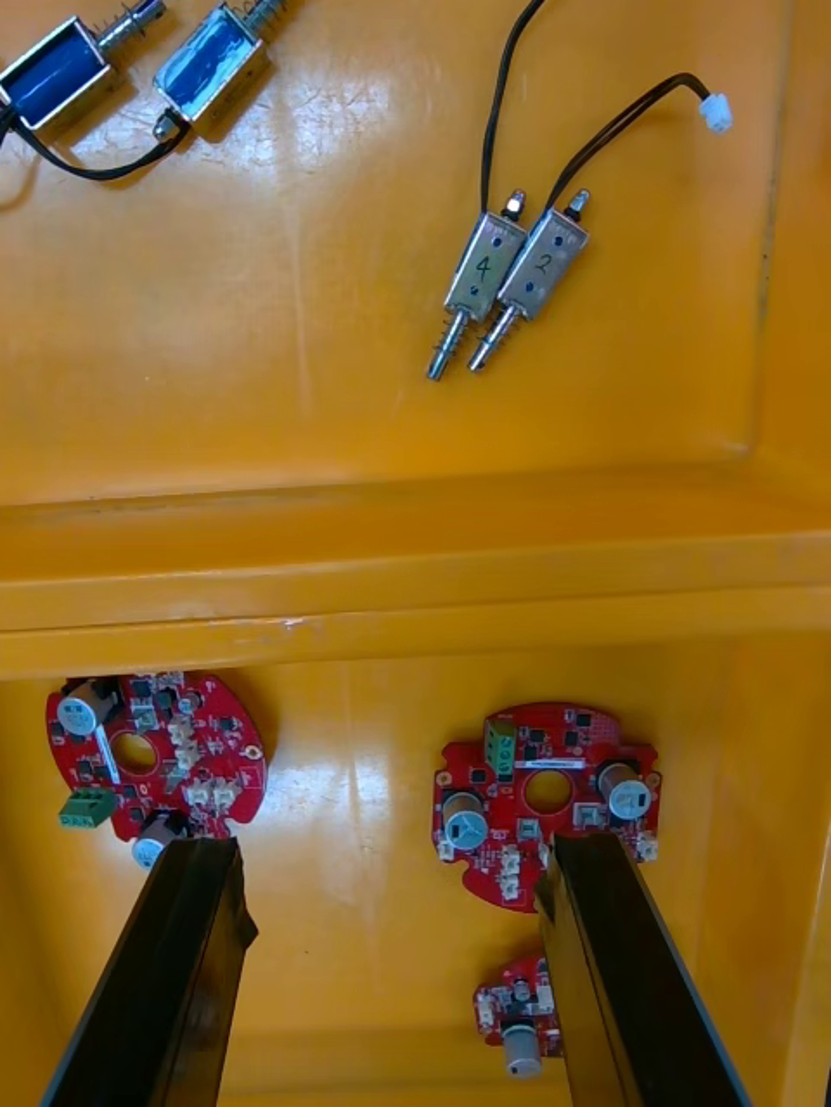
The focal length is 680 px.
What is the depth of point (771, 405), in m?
0.223
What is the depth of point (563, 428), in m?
0.232
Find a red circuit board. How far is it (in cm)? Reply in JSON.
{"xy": [515, 851], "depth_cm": 27.2}
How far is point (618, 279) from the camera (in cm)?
21.8
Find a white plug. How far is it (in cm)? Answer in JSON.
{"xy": [717, 113], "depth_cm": 16.5}
